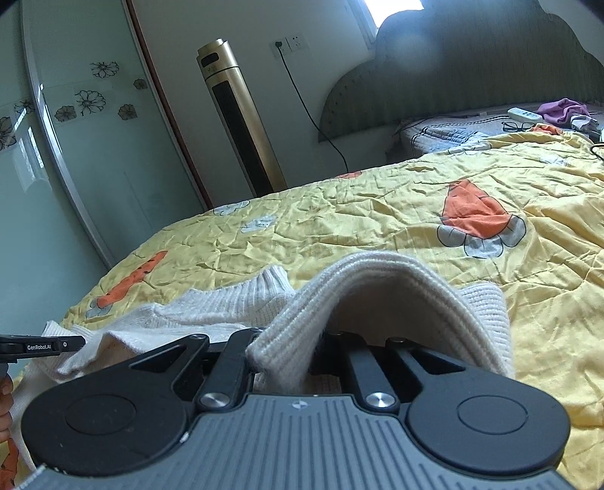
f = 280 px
The estimated depth of the surface at 261,89 from the camera is 124.1 cm.
Measured from the camera, the surface at 273,282 is 27.8 cm away.
The surface at 116,148 sits deeper in the scene than the surface at 162,273, by 53.3 cm.
